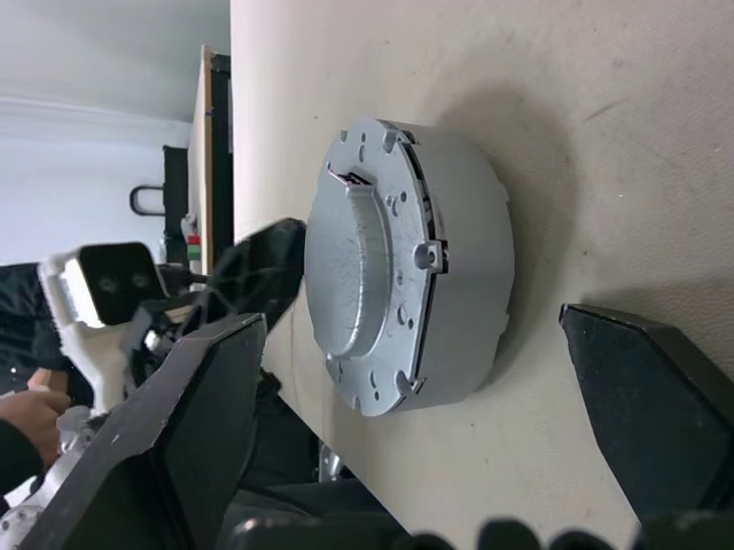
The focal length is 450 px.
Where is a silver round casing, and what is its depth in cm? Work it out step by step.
Position in the image: (411, 254)
Opposite edges: (409, 125), (409, 408)
Size in the image = 408 - 125 = 283 px
Actual size ≈ 7.0 cm
Distance = focal length × actual size / size in the image = 450 × 7.0 / 283 = 11.1 cm
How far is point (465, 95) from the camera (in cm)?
14.6
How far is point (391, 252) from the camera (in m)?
0.111
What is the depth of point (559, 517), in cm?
10.9
